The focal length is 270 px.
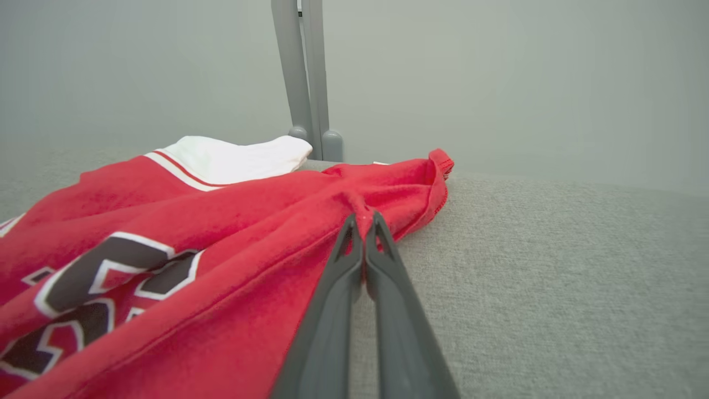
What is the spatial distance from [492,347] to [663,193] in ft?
0.822

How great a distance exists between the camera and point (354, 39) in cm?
41.8

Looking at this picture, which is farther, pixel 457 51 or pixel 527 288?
pixel 457 51

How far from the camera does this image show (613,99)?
1.385 ft

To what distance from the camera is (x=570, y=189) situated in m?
0.235

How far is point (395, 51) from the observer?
42.2cm

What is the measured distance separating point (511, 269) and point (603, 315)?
0.050m

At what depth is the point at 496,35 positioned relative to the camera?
15.28 inches

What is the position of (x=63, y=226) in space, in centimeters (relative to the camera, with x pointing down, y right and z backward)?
(1.4, -15.5, -13.8)

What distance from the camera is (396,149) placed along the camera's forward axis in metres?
0.542

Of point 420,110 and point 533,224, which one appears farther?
point 420,110

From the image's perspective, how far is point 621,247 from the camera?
7.23 inches

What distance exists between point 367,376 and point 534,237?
0.481 feet

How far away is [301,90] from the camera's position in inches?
19.31

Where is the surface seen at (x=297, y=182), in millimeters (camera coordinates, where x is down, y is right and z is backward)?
(-11, -37, -172)

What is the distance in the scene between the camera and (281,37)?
434mm

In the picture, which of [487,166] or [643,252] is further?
[487,166]

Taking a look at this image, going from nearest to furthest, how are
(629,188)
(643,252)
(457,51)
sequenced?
(643,252)
(629,188)
(457,51)

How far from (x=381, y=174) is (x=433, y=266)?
68mm

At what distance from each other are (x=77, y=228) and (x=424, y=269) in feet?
0.629

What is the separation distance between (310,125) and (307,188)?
401 mm

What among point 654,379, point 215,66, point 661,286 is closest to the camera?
point 654,379

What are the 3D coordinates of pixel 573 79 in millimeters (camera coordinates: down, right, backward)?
(-188, 337, -413)
